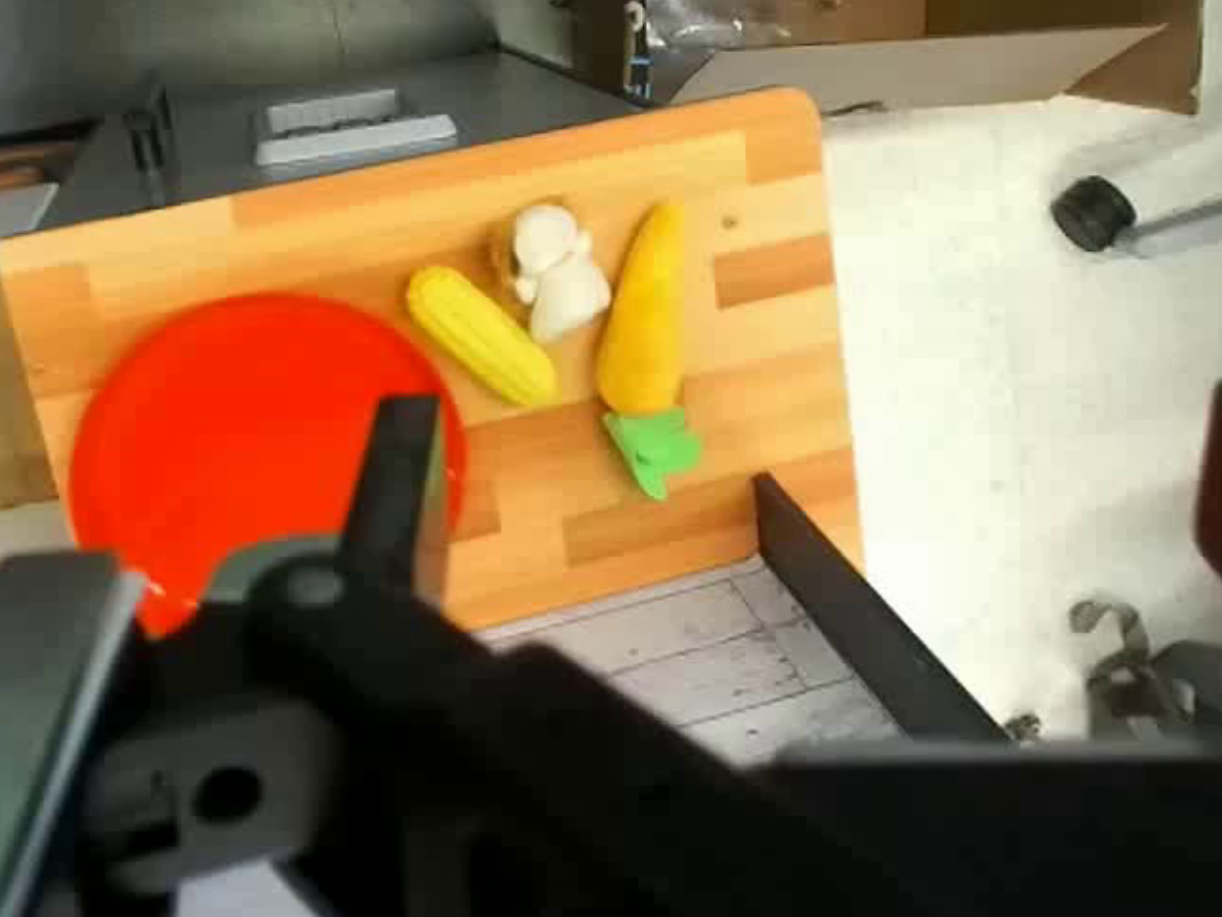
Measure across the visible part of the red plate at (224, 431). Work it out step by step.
Physical span ~ 18.0 cm
Edge pixels: (69, 514), (436, 372)
Apparent span = sqrt((436 - 69)**2 + (514 - 372)**2) = 394 px
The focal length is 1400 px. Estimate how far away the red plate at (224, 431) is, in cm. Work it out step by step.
Depth = focal length * physical span / apparent span = 1400 * 18.0 / 394 = 64.0 cm
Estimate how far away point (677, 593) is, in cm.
71.4
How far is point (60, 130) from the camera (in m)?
1.103
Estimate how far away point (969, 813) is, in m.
0.092
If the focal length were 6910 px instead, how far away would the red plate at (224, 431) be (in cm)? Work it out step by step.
Depth = focal length * physical span / apparent span = 6910 * 18.0 / 394 = 315.7 cm
